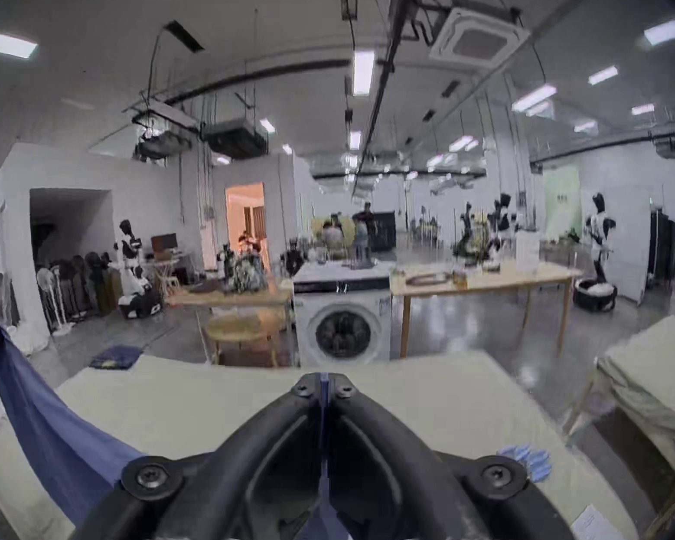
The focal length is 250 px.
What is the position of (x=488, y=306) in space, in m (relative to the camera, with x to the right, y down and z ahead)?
(2.276, 0.552, 3.259)

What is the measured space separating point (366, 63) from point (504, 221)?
3195 millimetres

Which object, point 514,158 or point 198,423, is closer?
point 198,423

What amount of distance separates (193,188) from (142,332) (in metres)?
4.110

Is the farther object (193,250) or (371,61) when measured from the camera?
(193,250)

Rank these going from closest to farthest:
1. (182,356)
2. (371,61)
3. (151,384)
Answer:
1. (151,384)
2. (182,356)
3. (371,61)

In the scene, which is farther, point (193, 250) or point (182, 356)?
point (193, 250)

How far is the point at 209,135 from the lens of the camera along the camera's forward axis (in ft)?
14.196

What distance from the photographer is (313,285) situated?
1446 millimetres

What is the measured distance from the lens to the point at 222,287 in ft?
5.930

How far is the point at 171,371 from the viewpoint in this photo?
931mm

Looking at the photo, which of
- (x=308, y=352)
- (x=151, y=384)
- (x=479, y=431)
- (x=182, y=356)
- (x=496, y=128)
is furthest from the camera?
(x=496, y=128)

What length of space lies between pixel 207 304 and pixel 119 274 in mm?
3976

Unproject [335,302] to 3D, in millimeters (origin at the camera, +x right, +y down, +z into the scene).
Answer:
(-9, 195, 1447)

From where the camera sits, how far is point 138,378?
2.633 ft

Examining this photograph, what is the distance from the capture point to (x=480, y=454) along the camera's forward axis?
49.4 cm

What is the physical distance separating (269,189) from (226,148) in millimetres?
1602

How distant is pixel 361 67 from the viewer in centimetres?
267.5

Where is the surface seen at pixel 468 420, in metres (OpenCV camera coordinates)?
(0.438, 0.491, 0.644)

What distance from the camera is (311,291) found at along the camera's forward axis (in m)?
1.452

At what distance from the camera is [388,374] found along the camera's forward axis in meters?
0.969

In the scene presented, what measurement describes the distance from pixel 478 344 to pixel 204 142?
6.471 meters

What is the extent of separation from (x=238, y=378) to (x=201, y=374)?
186 mm
